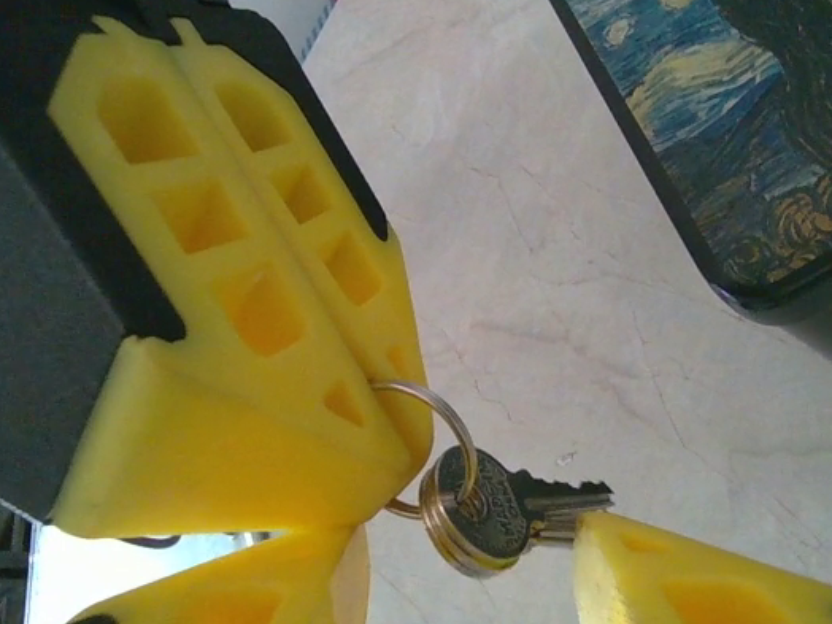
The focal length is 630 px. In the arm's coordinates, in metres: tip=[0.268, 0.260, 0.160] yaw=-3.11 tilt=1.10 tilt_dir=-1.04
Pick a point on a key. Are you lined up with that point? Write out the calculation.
Key: at (513, 510)
Where the gripper would land if lowered vertically: (469, 547)
Error right in the picture ≈ 0.009 m
Error up in the picture ≈ 0.005 m
Picture right, in the arm's axes = (cos(yaw), sin(yaw)) = (cos(-3.11), sin(-3.11)) = (-1.000, -0.032)
Picture up, in the arm's axes = (-sin(yaw), cos(yaw)) = (0.032, -1.000)
Move = error right · picture right + error up · picture up = 0.009 · (-1.000, -0.032) + 0.005 · (0.032, -1.000) = (-0.009, -0.005) m
Goal = tip + move = (0.268, 0.260) + (-0.009, -0.005) = (0.259, 0.255) m
Length of the move = √((-0.009)² + (-0.005)²) = 0.010 m
Lined up (within 0.02 m)? 0.010 < 0.02, so yes
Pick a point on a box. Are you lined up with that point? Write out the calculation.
Box: at (785, 119)
Where the gripper would land if lowered vertically: (469, 547)
Error right in the picture ≈ 0.046 m
Error up in the picture ≈ 0.093 m
Picture right, in the arm's axes = (cos(yaw), sin(yaw)) = (cos(-3.11), sin(-3.11)) = (-1.000, -0.032)
Picture up, in the arm's axes = (-sin(yaw), cos(yaw)) = (0.032, -1.000)
Move = error right · picture right + error up · picture up = 0.046 · (-1.000, -0.032) + 0.093 · (0.032, -1.000) = (-0.043, -0.094) m
Goal = tip + move = (0.268, 0.260) + (-0.043, -0.094) = (0.225, 0.166) m
Length of the move = √((-0.043)² + (-0.094)²) = 0.103 m
Lined up (within 0.02 m)? 0.103 ≥ 0.02, so no
